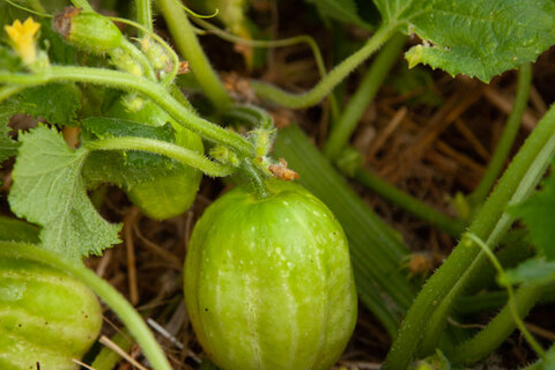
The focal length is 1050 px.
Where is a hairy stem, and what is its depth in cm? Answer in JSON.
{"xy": [164, 152], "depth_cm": 44.1}
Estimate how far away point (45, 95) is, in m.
0.453
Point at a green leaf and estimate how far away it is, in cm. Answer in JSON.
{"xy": [58, 195], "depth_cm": 43.4}
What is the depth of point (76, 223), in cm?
45.4
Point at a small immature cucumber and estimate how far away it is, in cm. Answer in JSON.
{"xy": [88, 30], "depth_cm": 41.5}
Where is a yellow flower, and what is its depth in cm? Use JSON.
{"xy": [23, 38], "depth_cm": 39.0}
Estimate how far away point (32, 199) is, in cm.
42.0
